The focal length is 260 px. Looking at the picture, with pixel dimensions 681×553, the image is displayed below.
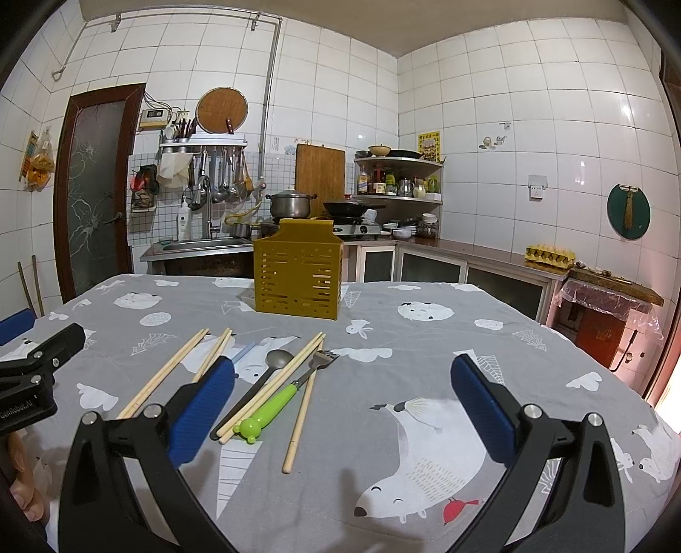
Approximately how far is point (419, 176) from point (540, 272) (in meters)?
1.42

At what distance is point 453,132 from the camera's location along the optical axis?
5.870ft

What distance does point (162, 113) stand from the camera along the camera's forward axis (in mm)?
1140

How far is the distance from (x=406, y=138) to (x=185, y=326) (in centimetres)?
249.6

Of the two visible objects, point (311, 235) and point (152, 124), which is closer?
point (311, 235)

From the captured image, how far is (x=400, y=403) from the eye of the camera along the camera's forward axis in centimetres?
24.2

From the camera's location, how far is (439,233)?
2091 millimetres

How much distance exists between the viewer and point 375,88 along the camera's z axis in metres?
2.01

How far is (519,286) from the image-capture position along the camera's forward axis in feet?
3.60

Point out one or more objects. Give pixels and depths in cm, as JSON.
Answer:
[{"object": "holder", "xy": [298, 272], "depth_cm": 44.1}, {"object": "dark spoon", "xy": [260, 381], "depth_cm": 26.6}, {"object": "fork", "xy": [283, 396], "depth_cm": 23.4}]

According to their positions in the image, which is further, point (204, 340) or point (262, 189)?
point (262, 189)

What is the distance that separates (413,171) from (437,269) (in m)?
1.03

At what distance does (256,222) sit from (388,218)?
1198mm

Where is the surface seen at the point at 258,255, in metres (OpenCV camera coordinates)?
(-0.144, -0.042, 0.440)

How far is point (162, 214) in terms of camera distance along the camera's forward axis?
1375 millimetres

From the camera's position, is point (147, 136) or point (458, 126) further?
point (458, 126)

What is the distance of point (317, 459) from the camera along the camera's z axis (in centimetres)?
17.1

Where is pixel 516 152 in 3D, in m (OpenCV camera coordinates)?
(1.240, -0.899, 1.391)
